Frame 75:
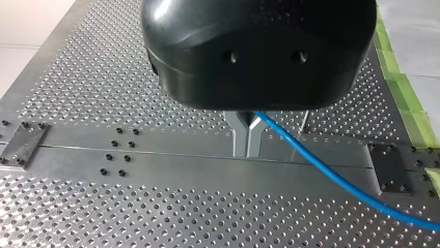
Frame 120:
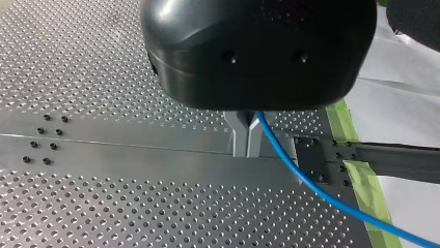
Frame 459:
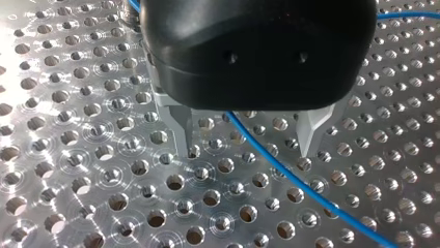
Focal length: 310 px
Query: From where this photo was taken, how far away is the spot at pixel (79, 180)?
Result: 6.2 in
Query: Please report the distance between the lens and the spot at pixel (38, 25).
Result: 8.0 in
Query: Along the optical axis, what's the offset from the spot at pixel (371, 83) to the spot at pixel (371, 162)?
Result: -1.2 in
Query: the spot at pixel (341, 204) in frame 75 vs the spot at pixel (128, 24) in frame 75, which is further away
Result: the spot at pixel (128, 24) in frame 75
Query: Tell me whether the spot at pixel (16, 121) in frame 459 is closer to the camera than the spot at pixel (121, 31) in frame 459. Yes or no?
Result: yes
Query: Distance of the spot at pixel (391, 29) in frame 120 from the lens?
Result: 39.6 in
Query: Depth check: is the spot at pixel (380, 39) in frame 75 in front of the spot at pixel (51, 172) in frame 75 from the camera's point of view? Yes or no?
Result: no
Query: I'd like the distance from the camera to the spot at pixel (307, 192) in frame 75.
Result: 19.7 in
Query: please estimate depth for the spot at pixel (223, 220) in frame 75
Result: 18.4 in
